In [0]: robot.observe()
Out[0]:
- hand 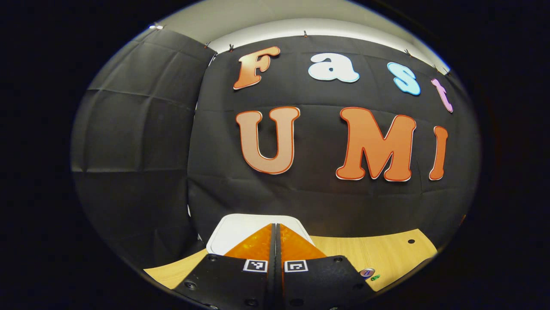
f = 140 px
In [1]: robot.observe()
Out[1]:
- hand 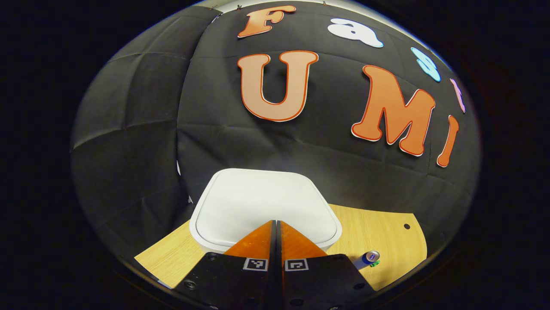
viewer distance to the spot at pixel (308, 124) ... 497 millimetres
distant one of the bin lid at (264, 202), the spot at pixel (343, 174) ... the spot at pixel (343, 174)
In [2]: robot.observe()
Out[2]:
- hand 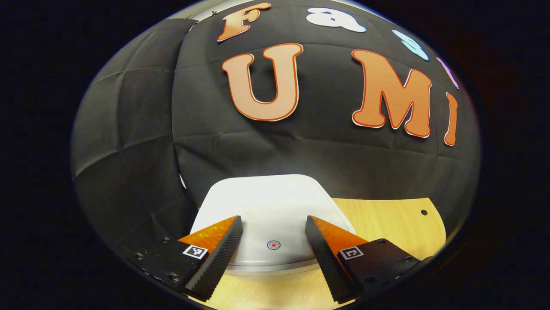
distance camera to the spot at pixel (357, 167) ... 477 millimetres
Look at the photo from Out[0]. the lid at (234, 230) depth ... 284 millimetres
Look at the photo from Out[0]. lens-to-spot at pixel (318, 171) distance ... 565 millimetres
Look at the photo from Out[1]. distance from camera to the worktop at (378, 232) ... 412 millimetres
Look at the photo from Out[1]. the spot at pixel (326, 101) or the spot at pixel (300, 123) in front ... the spot at pixel (326, 101)
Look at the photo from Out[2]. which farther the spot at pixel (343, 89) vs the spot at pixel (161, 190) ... the spot at pixel (161, 190)
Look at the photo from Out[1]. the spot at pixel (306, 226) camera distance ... 166 millimetres
